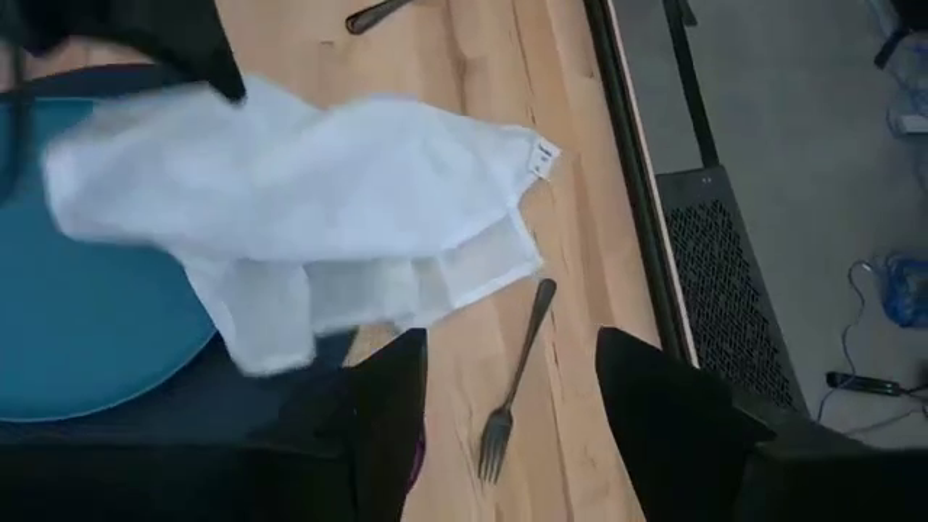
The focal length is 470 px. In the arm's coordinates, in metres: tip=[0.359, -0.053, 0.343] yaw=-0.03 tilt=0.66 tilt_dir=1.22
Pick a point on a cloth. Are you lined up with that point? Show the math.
Cloth: pixel (334, 216)
Spot straight below the gripper: (387, 377)
Gap right in the picture ≈ -0.056 m
Gap up in the picture ≈ 0.137 m
Picture right, in the arm's axes = (cos(yaw), sin(yaw)) = (cos(-0.03), sin(-0.03)) = (1.000, -0.030)
Picture up, in the arm's axes = (-sin(yaw), cos(yaw)) = (0.030, 1.000)
Move = gap right * picture right + gap up * picture up = -0.056 * (1.000, -0.030) + 0.137 * (0.030, 1.000) = (-0.052, 0.139) m
New position = tip + move = (0.359, -0.053) + (-0.052, 0.139) = (0.307, 0.086) m
Distance to move = sqrt((-0.052)^2 + 0.139^2) = 0.148 m
Lined up (within 0.02 m)? 0.148 >= 0.02, so no
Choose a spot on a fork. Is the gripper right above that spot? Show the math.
Fork: pixel (495, 441)
Spot straight below the gripper: (387, 377)
Gap right in the picture ≈ 0.104 m
Gap up in the picture ≈ -0.059 m
Picture right, in the arm's axes = (cos(yaw), sin(yaw)) = (cos(-0.03), sin(-0.03)) = (1.000, -0.030)
Picture up, in the arm's axes = (-sin(yaw), cos(yaw)) = (0.030, 1.000)
Move = gap right * picture right + gap up * picture up = 0.104 * (1.000, -0.030) + (-0.059) * (0.030, 1.000) = (0.102, -0.062) m
New position = tip + move = (0.359, -0.053) + (0.102, -0.062) = (0.461, -0.115) m
Distance to move = sqrt(0.102^2 + (-0.062)^2) = 0.119 m
Lined up (within 0.02 m)? 0.119 >= 0.02, so no
